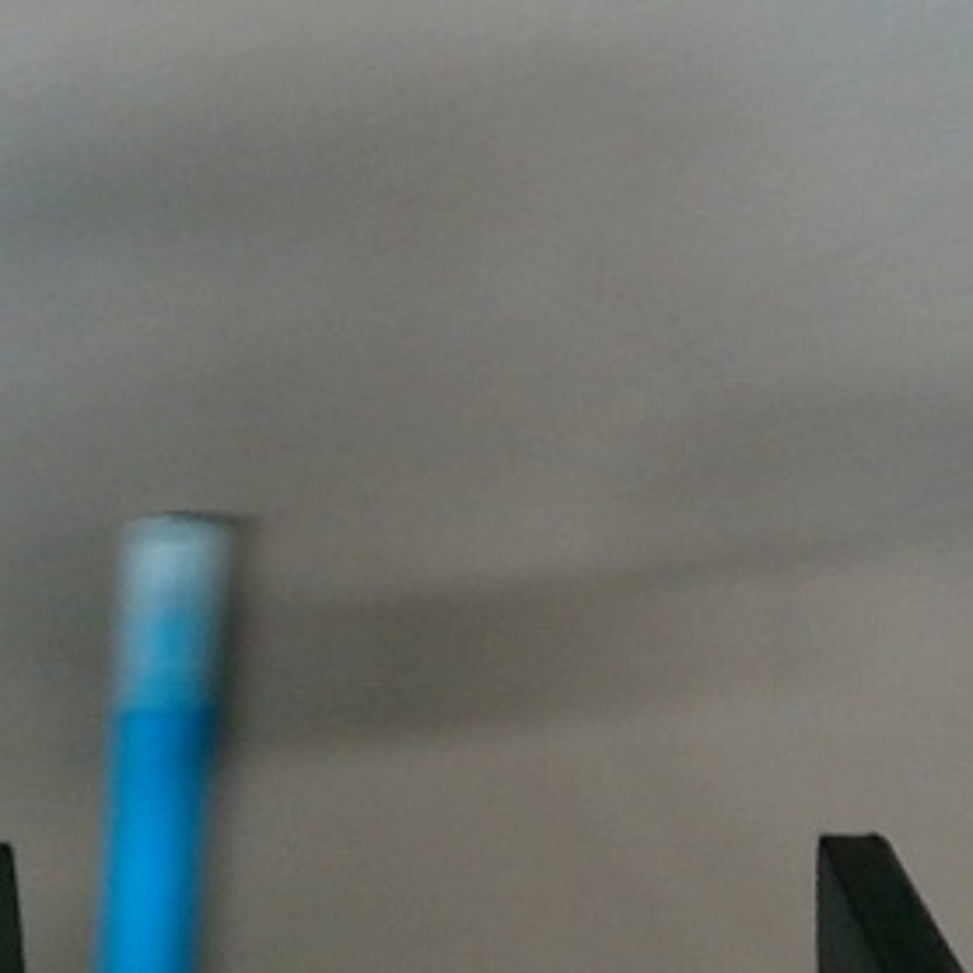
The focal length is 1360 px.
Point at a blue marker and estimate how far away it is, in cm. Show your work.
Pixel: (176, 558)
Endpoints: (111, 814), (205, 823)
Size in the image = √((205 − 111)² + (823 − 814)²) = 94 px
Physical size ≈ 1.8 cm
Distance from the camera = focal length × physical size / size in the image = 1360 × 1.8 / 94 = 26.0 cm
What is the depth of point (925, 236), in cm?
23.3
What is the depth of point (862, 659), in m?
0.253
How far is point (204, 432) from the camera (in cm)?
25.2
